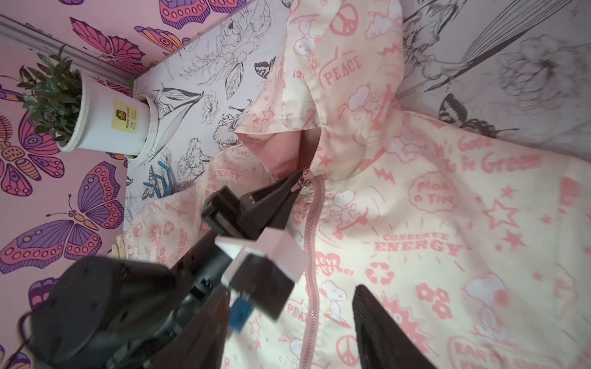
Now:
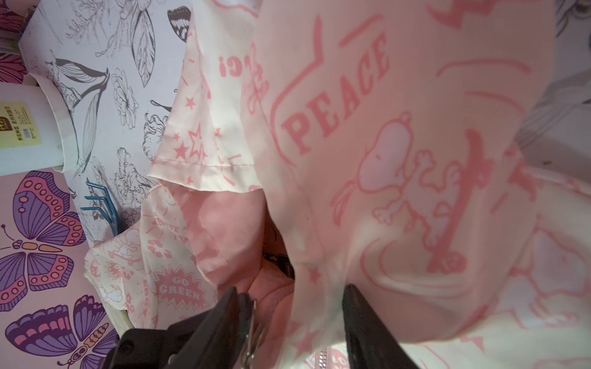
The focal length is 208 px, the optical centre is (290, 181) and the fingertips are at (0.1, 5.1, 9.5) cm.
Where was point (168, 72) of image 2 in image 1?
[247, 91]
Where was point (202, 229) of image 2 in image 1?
[267, 152]
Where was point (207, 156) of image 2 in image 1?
[275, 115]
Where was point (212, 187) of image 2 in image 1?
[274, 130]
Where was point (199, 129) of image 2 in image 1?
[270, 108]
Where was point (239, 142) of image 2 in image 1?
[293, 107]
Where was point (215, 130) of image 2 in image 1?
[282, 102]
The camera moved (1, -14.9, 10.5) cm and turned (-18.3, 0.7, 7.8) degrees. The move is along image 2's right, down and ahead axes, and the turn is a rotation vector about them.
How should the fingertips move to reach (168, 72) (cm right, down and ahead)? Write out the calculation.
Same point in image 1: (247, 91)
Lens distortion: small, but non-square pixels can throw off triangulation
Estimated depth ≈ 20.5 cm
Right of the camera ≈ -12.1 cm
Down from the camera ≈ -10.1 cm
Offset = (right, down, depth) − fingertips = (-12.1, -10.1, 20.5) − (0.1, 5.1, 9.5) = (-12.2, -15.2, 11.0) cm
Between the fingers? no
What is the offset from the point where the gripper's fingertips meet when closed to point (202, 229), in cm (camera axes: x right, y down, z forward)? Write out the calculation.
Same point in image 1: (267, 152)
Lens distortion: small
Without the rotation = (267, 152) rotated by (18.3, -0.7, -7.8) degrees = (253, 83)
Disparity in y = 83 − 229 = -146 px
Pixels from centre = 83 − 181 = -98 px
Depth = (focal length × move down − pixels from centre × move ahead) / disparity = (208 × (-14.9) − (-98) × 10.5) / (-146) = (-3099.2 − (-1029)) / (-146) = -2070.2 / (-146) = 14.2 cm
Right of the camera ≈ -6.0 cm
Down from the camera ≈ 3.1 cm
Offset = (right, down, depth) − fingertips = (-6.0, 3.1, 14.2) − (0.1, 5.1, 9.5) = (-6.1, -2.0, 4.7) cm
Between the fingers? no
